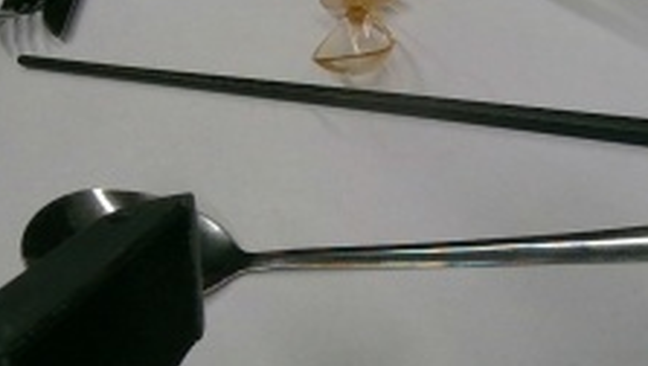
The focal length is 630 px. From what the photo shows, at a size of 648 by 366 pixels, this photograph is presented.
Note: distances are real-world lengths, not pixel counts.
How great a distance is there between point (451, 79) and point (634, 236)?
81 mm

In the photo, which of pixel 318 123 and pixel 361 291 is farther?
pixel 318 123

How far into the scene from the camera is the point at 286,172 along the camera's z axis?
0.634 feet

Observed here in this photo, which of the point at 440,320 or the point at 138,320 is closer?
the point at 138,320

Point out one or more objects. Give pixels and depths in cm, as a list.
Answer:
- metal spoon (460, 254): 15.7 cm

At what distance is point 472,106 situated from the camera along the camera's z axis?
18.8 cm

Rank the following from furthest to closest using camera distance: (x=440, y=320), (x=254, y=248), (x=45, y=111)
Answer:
(x=45, y=111) → (x=254, y=248) → (x=440, y=320)

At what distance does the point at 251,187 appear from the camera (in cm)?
19.3

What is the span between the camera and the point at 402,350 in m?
0.145

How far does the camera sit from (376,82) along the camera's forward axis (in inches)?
8.24

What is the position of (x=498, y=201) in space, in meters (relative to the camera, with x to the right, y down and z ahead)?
(0.047, 0.005, 0.164)

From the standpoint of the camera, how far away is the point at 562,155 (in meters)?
0.169

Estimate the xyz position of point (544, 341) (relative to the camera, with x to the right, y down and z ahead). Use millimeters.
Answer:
(49, 36, 136)

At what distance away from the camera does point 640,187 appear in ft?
0.508

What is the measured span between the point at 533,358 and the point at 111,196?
120mm

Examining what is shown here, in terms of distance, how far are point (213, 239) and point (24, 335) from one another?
0.388 feet

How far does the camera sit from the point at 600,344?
0.132m

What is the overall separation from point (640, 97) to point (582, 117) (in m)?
0.021
